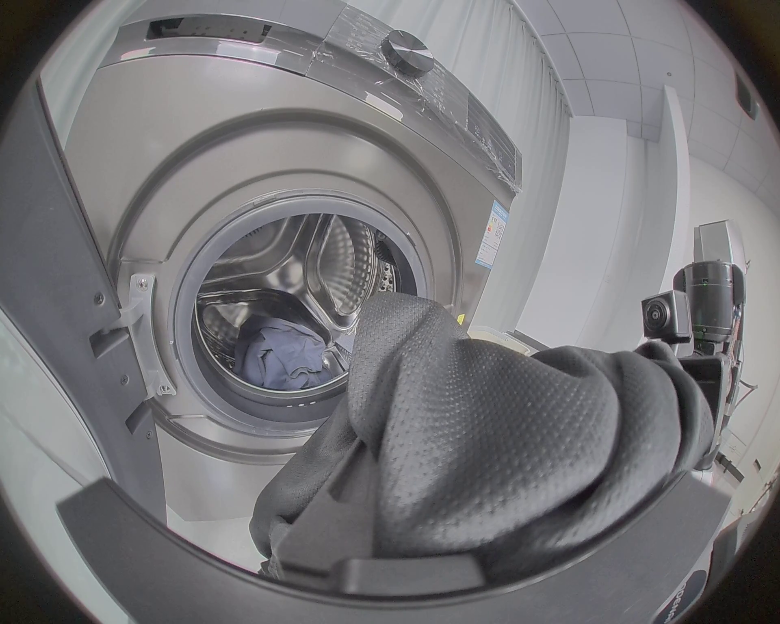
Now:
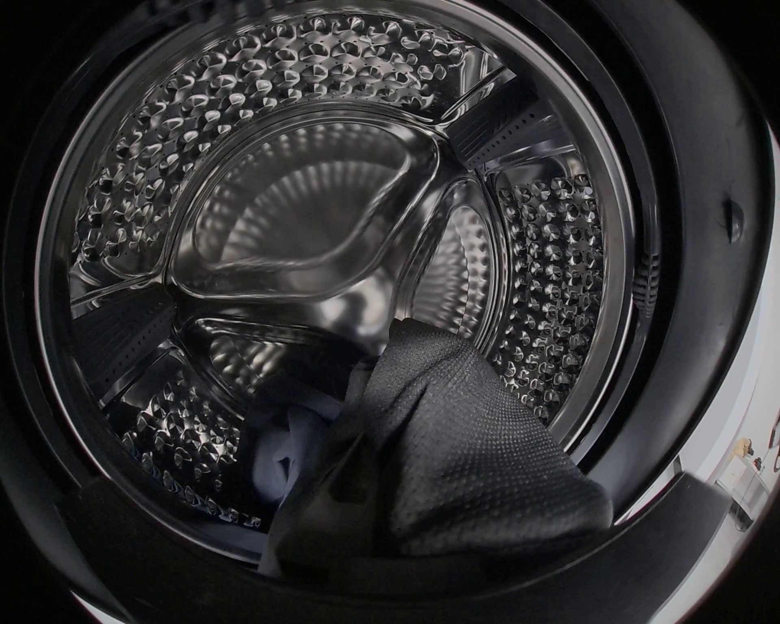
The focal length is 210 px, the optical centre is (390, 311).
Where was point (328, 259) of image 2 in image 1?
[268, 251]
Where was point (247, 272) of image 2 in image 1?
[226, 266]
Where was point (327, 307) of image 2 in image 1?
[270, 277]
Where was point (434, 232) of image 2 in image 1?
[324, 226]
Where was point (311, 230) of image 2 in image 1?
[256, 238]
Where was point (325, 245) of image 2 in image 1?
[265, 245]
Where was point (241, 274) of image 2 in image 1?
[221, 267]
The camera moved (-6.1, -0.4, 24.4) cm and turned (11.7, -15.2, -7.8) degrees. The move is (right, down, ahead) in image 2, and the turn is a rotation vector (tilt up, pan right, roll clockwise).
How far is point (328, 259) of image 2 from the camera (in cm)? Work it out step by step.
In image 1: (268, 251)
Lens distortion: too large to triangulate
Depth ≈ 22.4 cm
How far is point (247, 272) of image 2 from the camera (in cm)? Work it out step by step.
In image 1: (226, 266)
Lens distortion: too large to triangulate
Depth ≈ 21.3 cm
